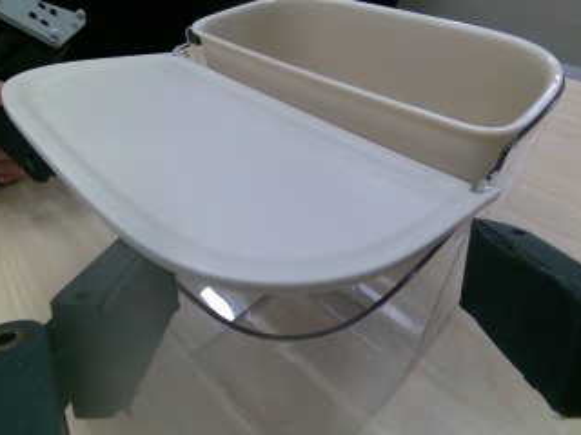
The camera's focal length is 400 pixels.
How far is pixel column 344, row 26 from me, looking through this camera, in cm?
About 21.2 centimeters

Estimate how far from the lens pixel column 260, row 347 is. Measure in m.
About 0.218 meters

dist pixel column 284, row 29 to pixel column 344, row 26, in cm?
About 3.6 centimeters

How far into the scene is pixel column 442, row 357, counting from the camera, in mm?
About 208 millimeters

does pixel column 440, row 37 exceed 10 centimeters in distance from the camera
Yep

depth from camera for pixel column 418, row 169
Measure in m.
About 0.123 meters

